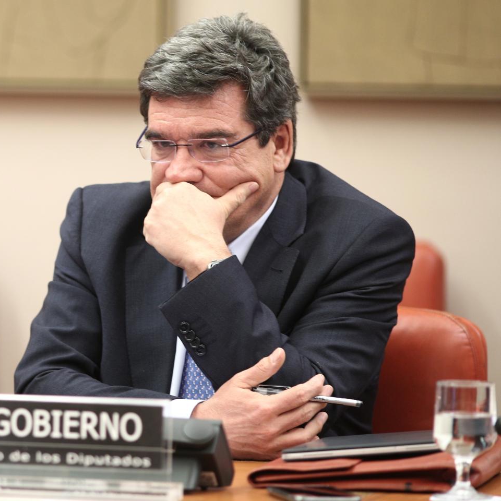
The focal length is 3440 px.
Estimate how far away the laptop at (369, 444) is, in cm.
403.6
